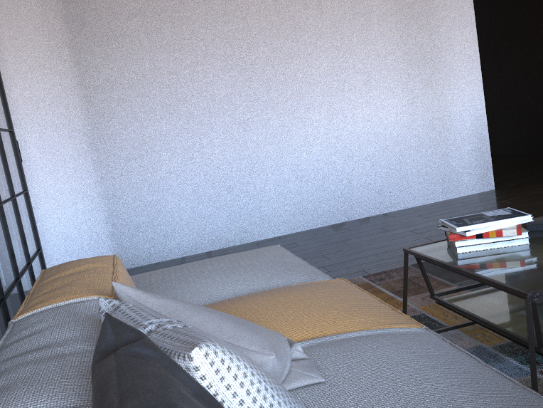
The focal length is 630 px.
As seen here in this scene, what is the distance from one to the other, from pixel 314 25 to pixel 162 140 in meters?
1.56

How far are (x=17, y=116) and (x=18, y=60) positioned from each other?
0.42 metres

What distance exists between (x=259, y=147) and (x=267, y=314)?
341 centimetres

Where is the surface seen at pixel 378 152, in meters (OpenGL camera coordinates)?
(0.92, 0.44, -5.47)

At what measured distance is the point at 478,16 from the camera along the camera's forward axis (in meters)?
8.10

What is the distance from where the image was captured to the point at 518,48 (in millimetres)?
7478

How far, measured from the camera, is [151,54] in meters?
4.94

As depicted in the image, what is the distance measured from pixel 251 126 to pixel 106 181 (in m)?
1.26

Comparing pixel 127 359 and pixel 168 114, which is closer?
pixel 127 359

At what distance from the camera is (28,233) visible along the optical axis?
363 centimetres

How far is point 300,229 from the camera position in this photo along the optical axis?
536cm

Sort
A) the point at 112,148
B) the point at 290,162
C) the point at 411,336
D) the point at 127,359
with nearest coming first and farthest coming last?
the point at 127,359, the point at 411,336, the point at 112,148, the point at 290,162

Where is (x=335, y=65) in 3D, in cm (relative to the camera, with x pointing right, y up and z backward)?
(53, 115, -530)

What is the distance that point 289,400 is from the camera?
97 centimetres

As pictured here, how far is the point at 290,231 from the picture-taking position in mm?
5345

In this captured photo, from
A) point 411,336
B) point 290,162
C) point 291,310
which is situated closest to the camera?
point 411,336

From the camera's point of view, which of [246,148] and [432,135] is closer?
[246,148]

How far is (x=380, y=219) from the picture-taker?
5276 mm

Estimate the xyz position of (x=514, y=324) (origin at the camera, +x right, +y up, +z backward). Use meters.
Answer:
(0.80, -0.39, -2.09)

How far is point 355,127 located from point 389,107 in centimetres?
35

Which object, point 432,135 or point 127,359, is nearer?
point 127,359

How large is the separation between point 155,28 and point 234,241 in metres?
1.81

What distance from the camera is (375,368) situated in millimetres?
1384
